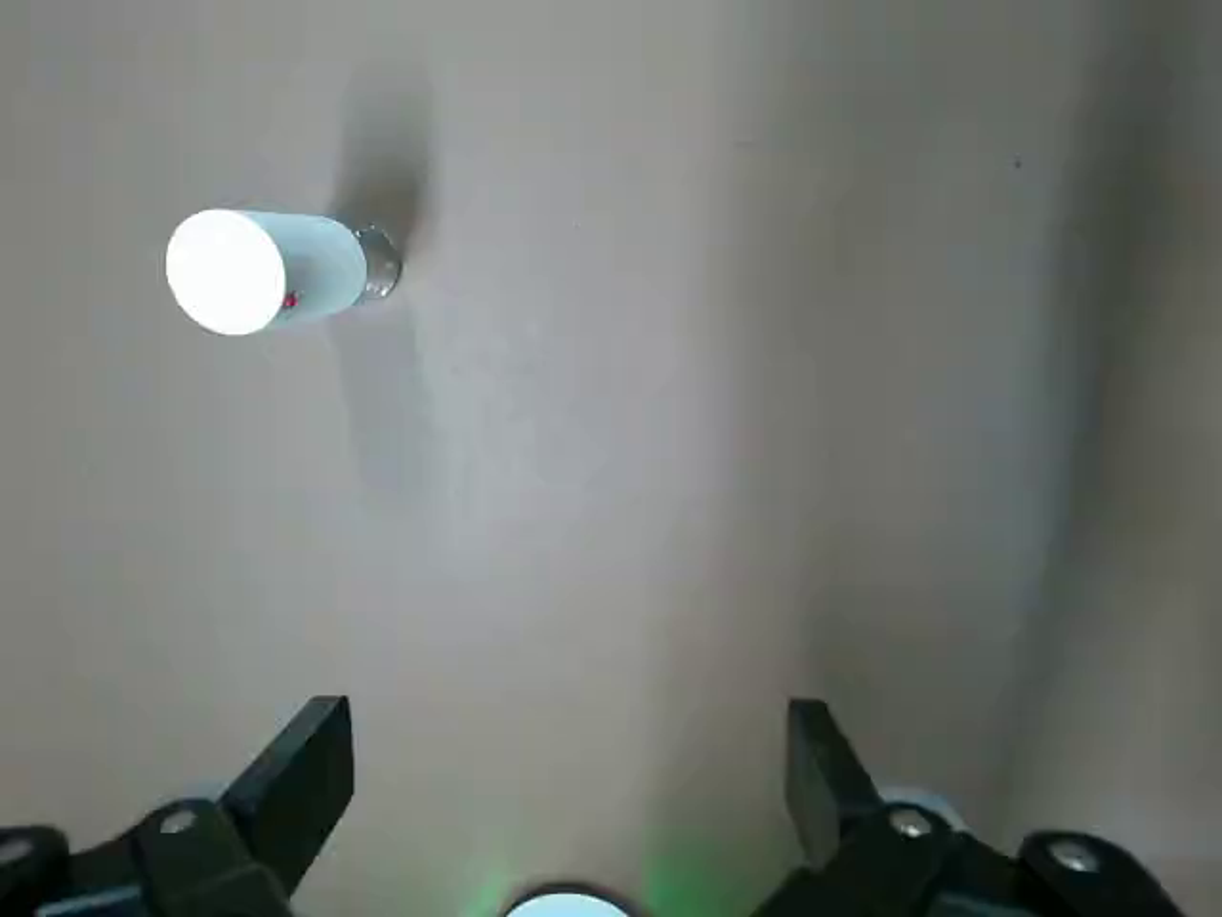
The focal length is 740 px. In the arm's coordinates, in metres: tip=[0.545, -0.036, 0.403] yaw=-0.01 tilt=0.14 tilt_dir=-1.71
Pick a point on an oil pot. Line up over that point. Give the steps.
Oil pot: at (268, 272)
Where the gripper would land: (622, 393)
Error right in the image ~ -0.167 m
Error up in the image ~ 0.089 m
Image right, in the arm's axes = (cos(yaw), sin(yaw)) = (cos(-0.01), sin(-0.01)) = (1.000, -0.010)
Image up, in the arm's axes = (-sin(yaw), cos(yaw)) = (0.010, 1.000)
Move = error right * image right + error up * image up = -0.167 * (1.000, -0.010) + 0.089 * (0.010, 1.000) = (-0.166, 0.091) m
Goal = tip + move = (0.545, -0.036) + (-0.166, 0.091) = (0.379, 0.055) m
Distance to move = sqrt((-0.166)**2 + 0.091**2) = 0.189 m
Lined up already (within 0.02 m)? 0.189 >= 0.02, so no
